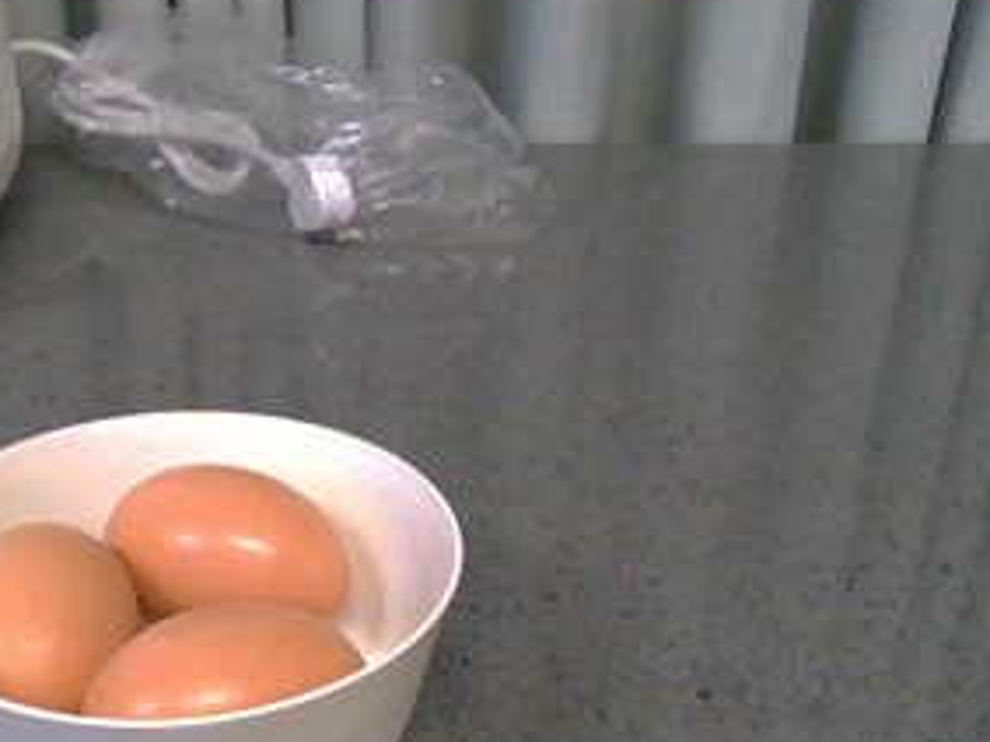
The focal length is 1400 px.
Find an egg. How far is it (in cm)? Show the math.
Location: (239, 656)
Endpoints: (95, 681), (339, 636)
Apparent span = sqrt((339 - 95)**2 + (681 - 636)**2) = 248 px
Actual span ~ 4.7 cm
Depth = focal length * actual span / apparent span = 1400 * 4.7 / 248 = 26.5 cm
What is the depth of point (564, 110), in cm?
71.4
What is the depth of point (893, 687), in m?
0.316
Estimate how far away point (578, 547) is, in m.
0.370
